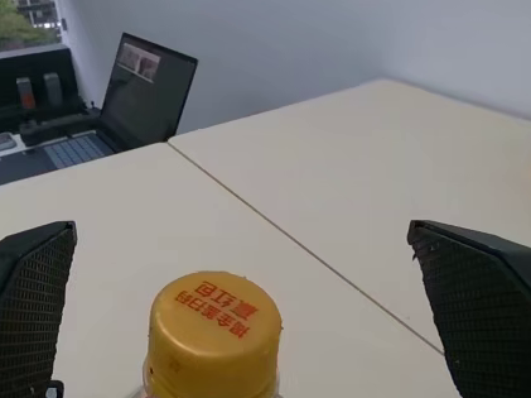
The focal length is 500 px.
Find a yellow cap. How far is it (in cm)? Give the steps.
Position in the image: (216, 325)
Edges: (149, 343), (276, 354)
Size in pixels = sqrt((276 - 149)**2 + (354 - 343)**2) = 127 px
Physical size ~ 2.3 cm
Distance = focal length * physical size / size in pixels = 500 * 2.3 / 127 = 9.1 cm
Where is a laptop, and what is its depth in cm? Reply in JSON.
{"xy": [151, 76], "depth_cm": 100.5}
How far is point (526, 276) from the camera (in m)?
0.071
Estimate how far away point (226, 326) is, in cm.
8.9
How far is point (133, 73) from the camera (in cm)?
106.0
